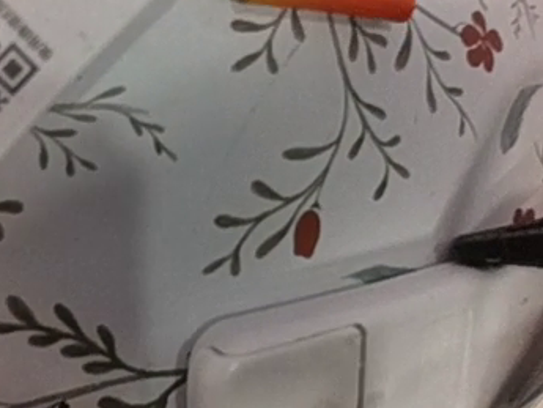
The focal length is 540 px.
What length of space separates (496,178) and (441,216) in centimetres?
2.6

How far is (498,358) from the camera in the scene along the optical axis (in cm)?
13.5

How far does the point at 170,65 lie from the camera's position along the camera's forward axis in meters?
0.097

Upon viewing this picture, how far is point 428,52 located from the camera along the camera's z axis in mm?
131

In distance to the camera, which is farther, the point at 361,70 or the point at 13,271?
the point at 361,70

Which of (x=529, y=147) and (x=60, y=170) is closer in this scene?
(x=60, y=170)

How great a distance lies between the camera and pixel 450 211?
14.2cm

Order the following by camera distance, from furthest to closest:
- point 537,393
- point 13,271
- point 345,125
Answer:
point 537,393 → point 345,125 → point 13,271

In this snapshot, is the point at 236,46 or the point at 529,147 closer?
the point at 236,46

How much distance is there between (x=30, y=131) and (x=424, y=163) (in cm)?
9.4

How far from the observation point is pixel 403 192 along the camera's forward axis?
0.132 meters

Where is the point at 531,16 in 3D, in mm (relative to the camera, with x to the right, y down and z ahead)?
(85, -60, 154)

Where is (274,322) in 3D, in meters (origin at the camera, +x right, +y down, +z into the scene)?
(0.001, 0.024, 0.107)

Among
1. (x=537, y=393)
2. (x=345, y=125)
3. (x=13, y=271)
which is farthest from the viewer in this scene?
(x=537, y=393)

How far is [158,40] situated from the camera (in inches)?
3.76

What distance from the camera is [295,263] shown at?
11.8 centimetres

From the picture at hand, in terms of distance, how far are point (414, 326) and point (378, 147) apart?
0.140 feet

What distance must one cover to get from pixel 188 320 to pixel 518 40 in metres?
0.128

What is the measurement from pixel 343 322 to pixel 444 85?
0.069 metres

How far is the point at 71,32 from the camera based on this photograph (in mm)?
68

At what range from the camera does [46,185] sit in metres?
0.089

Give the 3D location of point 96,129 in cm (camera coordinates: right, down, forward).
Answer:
(-3.1, -1.3, 9.2)

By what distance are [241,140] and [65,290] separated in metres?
0.045
